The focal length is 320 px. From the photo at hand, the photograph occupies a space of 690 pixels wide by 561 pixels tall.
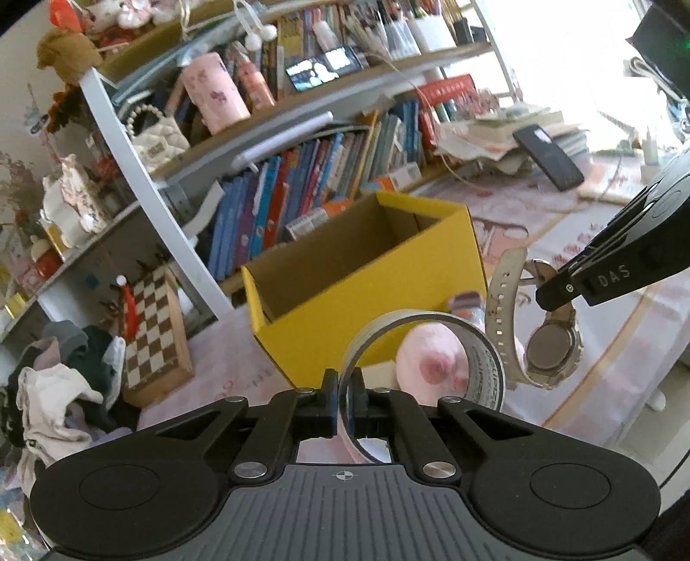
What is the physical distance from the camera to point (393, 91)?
32.44 inches

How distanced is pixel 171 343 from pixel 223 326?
132mm

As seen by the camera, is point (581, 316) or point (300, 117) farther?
point (300, 117)

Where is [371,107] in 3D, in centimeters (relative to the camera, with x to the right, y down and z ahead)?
(6.4, -49.6, 73.4)

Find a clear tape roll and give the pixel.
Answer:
(484, 367)

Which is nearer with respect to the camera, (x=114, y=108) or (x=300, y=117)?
(x=114, y=108)

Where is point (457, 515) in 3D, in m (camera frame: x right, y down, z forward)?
(0.020, 0.039, 0.045)

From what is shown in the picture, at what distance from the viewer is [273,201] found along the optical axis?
0.681 m

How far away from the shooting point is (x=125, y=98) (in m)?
0.427

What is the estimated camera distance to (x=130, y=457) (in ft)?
0.180

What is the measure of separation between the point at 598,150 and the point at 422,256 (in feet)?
2.209

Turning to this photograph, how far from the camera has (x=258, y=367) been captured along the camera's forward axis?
44.2 centimetres

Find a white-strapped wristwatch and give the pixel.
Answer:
(551,350)

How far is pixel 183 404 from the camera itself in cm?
44.0

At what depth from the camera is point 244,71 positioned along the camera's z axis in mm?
504

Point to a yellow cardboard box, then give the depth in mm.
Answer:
(345, 311), 290 mm

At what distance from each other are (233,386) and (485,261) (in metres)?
0.398

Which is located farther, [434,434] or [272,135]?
[272,135]

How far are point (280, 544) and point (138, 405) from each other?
0.584 metres

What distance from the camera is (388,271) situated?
29.0 centimetres
